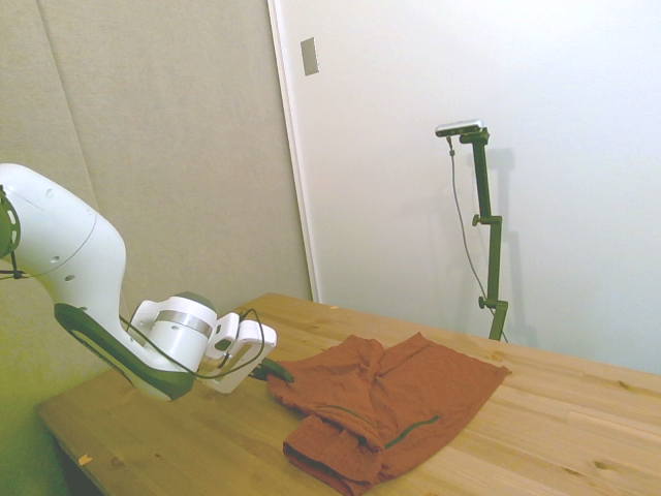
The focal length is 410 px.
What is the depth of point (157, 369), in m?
0.62
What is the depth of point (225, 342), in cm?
76.3
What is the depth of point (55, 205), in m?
0.47
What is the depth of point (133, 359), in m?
0.59
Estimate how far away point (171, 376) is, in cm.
63.2
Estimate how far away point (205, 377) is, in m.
0.84
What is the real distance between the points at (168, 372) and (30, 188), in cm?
32.4
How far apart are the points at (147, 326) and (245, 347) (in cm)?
18.4
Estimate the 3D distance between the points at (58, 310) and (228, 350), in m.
0.32
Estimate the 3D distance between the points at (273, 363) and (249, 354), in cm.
7.4
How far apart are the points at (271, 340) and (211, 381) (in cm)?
17.9
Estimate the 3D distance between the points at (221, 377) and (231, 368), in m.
0.04
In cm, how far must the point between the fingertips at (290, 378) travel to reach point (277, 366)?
4.7
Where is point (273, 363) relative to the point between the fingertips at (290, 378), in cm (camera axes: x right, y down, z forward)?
-3.5, -4.1, -2.5
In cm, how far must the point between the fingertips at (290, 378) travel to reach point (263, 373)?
6.6
